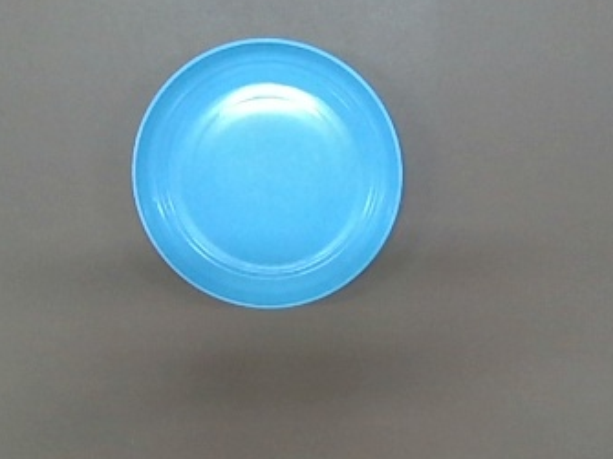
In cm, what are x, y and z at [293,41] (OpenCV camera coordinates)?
(-1.0, -13.9, 53.2)

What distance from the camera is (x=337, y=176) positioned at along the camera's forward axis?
540 millimetres

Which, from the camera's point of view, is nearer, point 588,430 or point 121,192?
point 121,192

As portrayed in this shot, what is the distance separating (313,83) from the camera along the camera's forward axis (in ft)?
1.728

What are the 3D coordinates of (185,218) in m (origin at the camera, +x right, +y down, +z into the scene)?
(-0.092, -0.008, 0.540)

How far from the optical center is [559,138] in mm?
546

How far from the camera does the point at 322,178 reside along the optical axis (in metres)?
0.540

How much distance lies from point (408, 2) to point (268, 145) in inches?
5.80

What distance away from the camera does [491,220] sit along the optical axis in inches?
21.87

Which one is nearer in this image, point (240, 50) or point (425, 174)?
point (240, 50)

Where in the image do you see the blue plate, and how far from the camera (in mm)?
(266, 170), 539 mm

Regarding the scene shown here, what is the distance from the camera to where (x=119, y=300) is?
56.1 centimetres

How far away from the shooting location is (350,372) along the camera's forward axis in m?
0.573

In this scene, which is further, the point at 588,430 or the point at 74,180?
the point at 588,430

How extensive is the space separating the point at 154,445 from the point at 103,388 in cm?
6.4

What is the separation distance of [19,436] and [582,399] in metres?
0.468

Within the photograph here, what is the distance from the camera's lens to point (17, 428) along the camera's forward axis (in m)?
0.577

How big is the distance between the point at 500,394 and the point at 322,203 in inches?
8.54
